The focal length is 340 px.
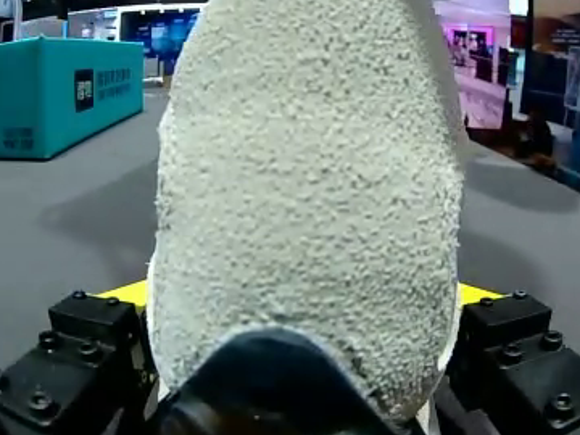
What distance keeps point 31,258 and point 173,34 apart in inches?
231.62

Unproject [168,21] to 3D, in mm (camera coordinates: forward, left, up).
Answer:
(4716, 2097, 3130)

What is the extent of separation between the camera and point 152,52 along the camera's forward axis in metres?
4.927

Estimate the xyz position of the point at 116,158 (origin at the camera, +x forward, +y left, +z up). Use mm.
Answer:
(346, 196, 59)

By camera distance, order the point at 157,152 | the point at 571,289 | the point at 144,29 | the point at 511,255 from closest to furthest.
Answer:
the point at 571,289
the point at 511,255
the point at 157,152
the point at 144,29

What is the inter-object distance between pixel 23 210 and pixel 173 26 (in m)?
5.804

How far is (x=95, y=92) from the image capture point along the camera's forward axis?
419 mm

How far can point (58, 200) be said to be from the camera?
0.237m

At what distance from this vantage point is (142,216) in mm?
231

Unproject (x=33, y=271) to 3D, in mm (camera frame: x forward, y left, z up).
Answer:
(153, 146, -38)

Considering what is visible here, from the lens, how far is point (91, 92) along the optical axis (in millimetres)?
403

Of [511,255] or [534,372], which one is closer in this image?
[534,372]

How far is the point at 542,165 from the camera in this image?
3021mm

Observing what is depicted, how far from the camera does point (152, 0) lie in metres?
4.398

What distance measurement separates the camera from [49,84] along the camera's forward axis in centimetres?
29.6

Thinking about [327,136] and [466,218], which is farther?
[466,218]

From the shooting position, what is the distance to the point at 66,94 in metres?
0.340

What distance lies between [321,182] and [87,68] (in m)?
0.478

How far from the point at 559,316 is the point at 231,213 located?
0.176m

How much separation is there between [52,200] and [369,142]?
282mm

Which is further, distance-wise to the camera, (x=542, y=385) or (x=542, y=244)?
(x=542, y=244)

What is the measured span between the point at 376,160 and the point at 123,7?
19.968 feet

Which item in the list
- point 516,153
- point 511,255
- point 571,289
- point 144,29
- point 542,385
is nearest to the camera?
point 542,385
